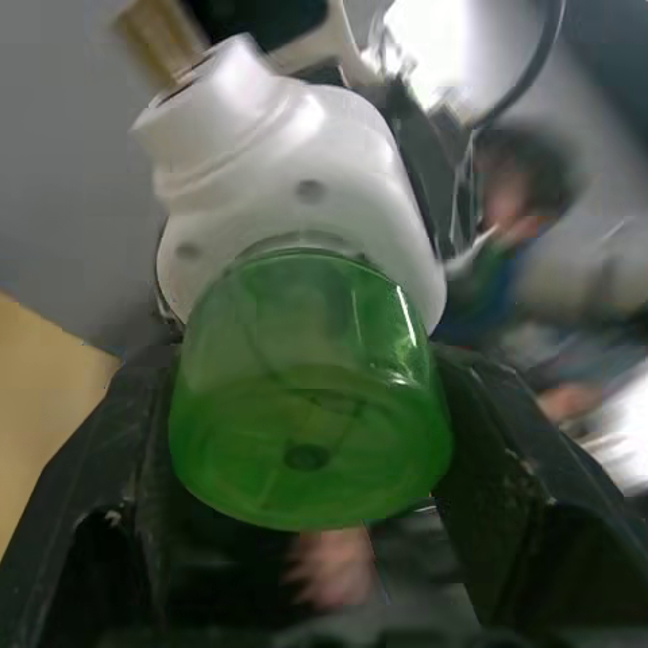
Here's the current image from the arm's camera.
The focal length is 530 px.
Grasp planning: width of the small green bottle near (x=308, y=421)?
Side to side, the width of the small green bottle near (x=308, y=421) is about 3.9 cm.
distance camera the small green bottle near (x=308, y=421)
Relative to the camera, the small green bottle near (x=308, y=421) sits at a depth of 7.1 cm.
